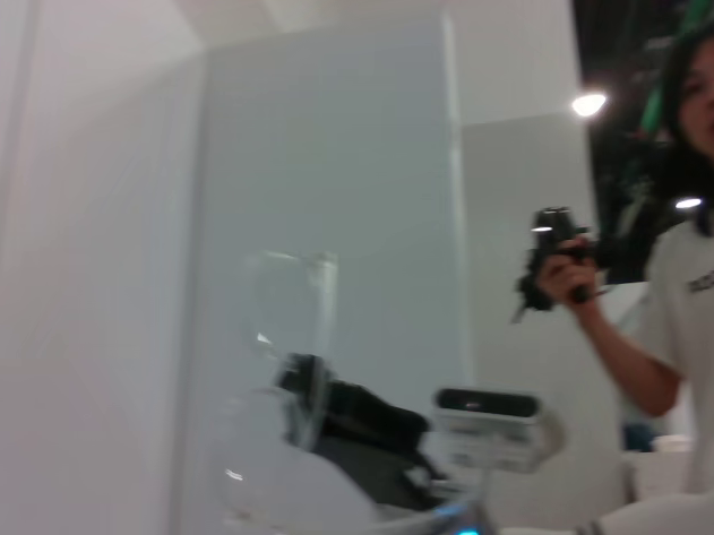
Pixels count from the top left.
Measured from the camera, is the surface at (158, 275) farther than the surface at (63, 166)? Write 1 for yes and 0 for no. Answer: 1
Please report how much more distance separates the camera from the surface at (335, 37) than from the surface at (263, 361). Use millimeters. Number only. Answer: 136
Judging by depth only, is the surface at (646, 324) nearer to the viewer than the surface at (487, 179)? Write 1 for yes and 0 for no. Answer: 1
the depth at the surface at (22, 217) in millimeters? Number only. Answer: 626
